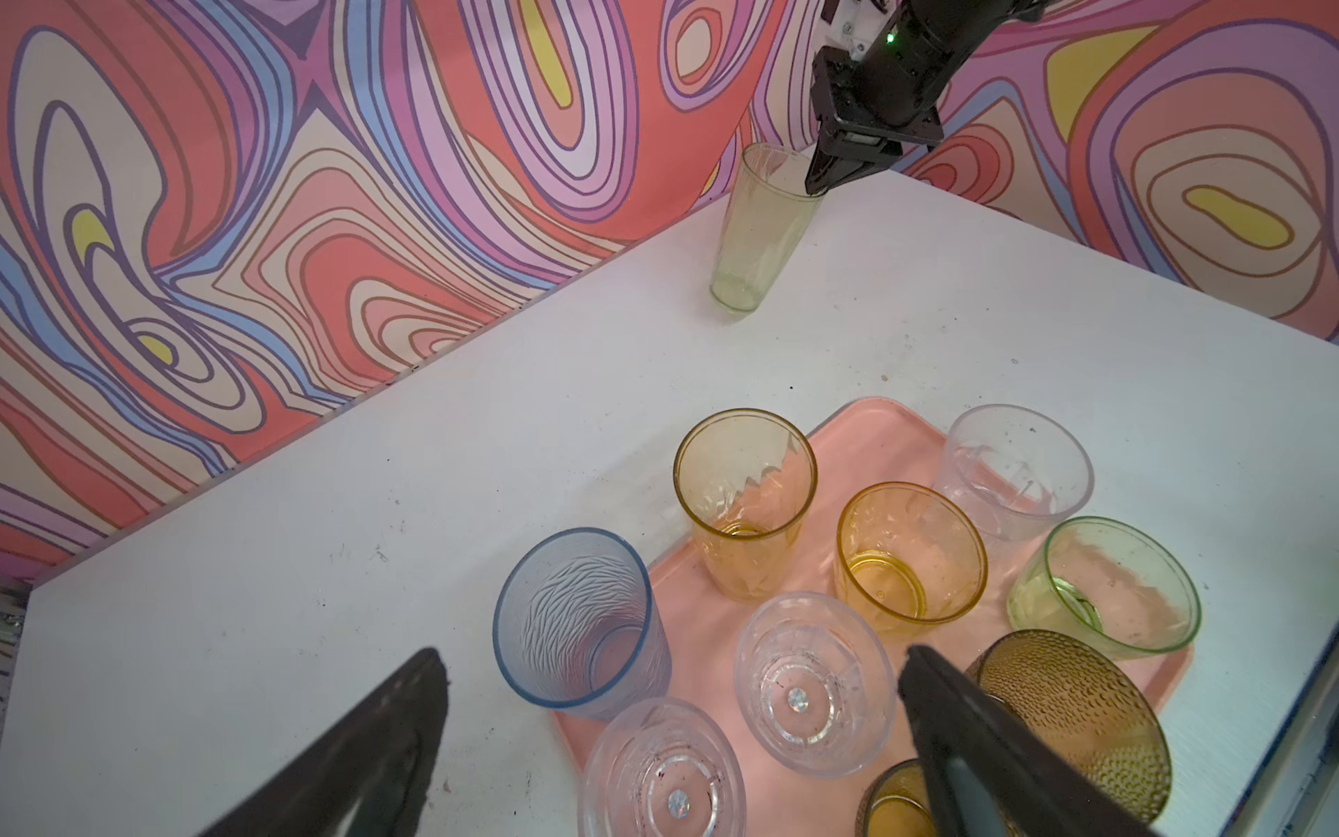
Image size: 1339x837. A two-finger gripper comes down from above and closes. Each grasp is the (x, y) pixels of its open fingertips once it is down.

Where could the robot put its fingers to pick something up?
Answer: [[832, 703], [910, 671]]

